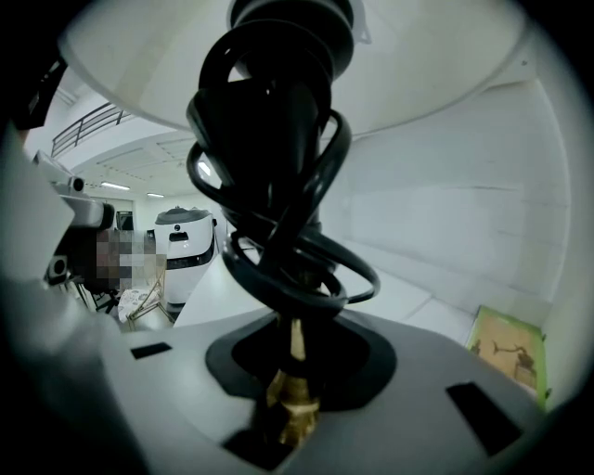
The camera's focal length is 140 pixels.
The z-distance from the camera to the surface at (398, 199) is 0.360 metres.
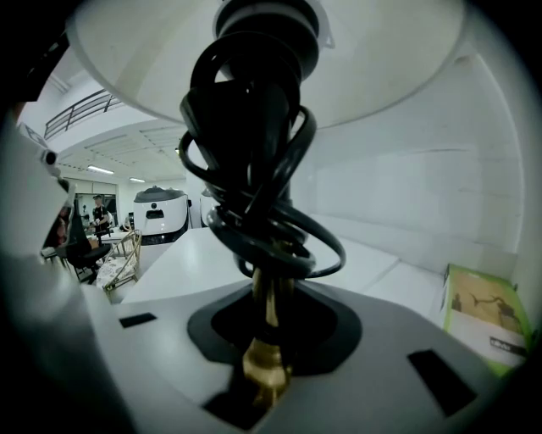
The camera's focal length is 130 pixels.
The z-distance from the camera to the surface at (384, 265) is 0.214 metres.
